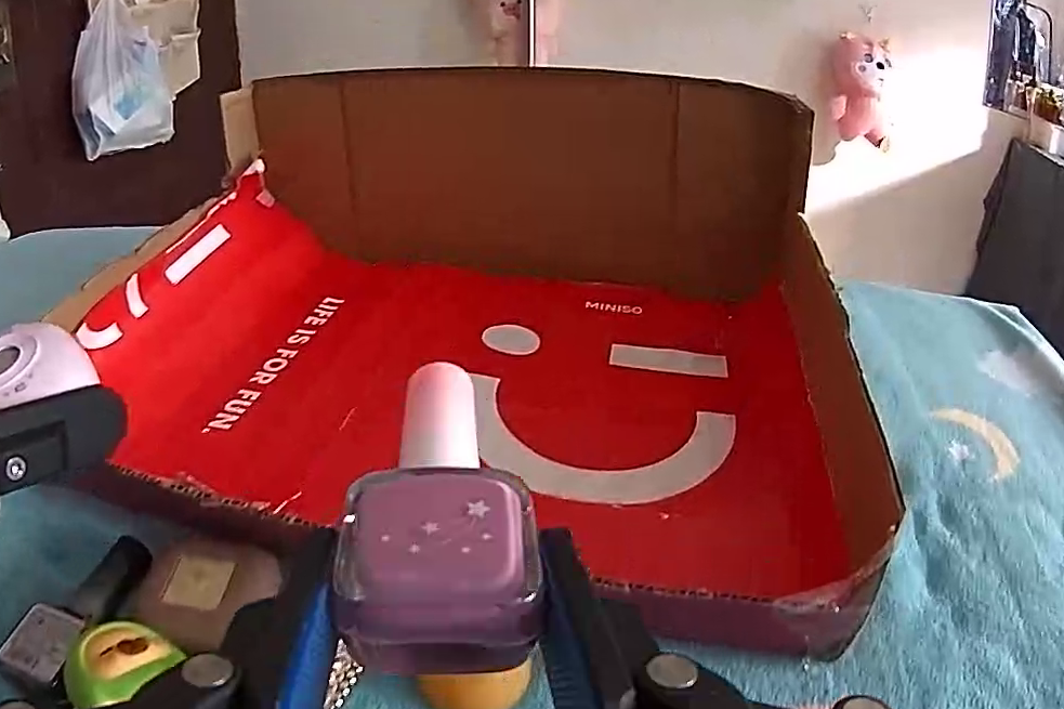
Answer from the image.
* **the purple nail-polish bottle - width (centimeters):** 3
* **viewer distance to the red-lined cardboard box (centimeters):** 20
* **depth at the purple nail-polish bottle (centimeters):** 10
